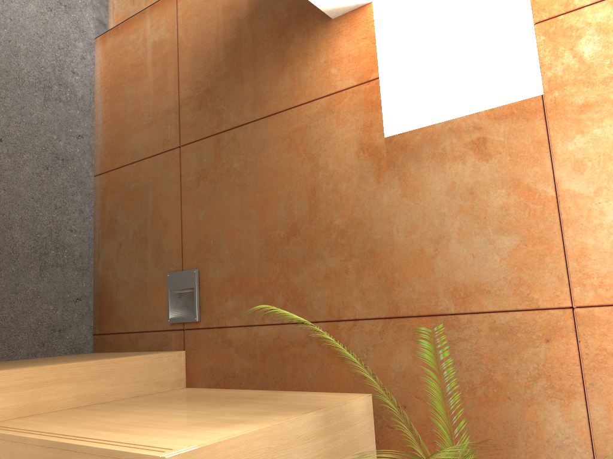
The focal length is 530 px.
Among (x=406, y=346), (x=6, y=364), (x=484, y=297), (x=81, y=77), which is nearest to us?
(x=484, y=297)

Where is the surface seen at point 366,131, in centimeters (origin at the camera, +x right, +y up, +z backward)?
(25, 40, -218)

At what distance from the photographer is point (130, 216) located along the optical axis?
10.00 ft

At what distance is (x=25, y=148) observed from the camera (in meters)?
2.98

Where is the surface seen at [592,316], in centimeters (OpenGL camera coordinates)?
(88, -27, -164)

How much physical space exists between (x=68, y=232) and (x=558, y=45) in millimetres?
2685

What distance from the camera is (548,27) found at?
180cm

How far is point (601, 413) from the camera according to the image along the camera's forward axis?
1.60 metres

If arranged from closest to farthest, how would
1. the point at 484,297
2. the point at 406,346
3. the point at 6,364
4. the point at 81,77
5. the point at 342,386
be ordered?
the point at 484,297
the point at 406,346
the point at 342,386
the point at 6,364
the point at 81,77

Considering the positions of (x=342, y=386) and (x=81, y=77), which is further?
(x=81, y=77)

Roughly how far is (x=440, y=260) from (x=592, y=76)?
30.7 inches

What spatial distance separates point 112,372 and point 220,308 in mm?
554

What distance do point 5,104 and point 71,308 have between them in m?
1.19

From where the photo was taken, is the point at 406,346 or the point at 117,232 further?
the point at 117,232

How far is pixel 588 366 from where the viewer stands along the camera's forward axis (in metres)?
1.63

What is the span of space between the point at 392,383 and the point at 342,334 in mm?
279

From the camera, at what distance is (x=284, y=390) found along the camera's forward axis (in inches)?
90.2

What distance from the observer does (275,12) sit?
8.36 ft

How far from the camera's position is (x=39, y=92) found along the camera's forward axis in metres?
3.10

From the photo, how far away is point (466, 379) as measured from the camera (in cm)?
185

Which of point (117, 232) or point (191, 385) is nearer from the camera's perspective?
point (191, 385)

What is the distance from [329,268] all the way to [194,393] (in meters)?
0.85

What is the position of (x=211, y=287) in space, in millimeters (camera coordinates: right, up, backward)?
(-470, -287, -2615)
